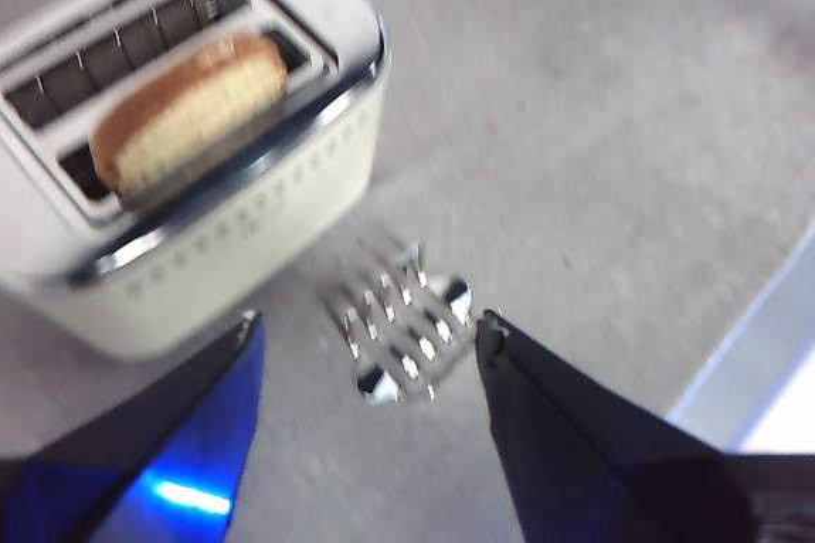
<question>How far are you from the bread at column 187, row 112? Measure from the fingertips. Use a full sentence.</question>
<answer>Measured at the fingertips, my distance to the bread at column 187, row 112 is 8.2 inches.</answer>
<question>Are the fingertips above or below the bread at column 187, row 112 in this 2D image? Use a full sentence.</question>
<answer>In the 2D image, the fingertips are below the bread at column 187, row 112.</answer>
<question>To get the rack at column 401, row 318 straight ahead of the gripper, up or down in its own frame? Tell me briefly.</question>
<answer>It's down in the gripper's frame.</answer>
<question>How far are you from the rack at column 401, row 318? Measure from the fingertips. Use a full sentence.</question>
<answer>Measured at the fingertips, my distance to the rack at column 401, row 318 is 14.4 inches.</answer>
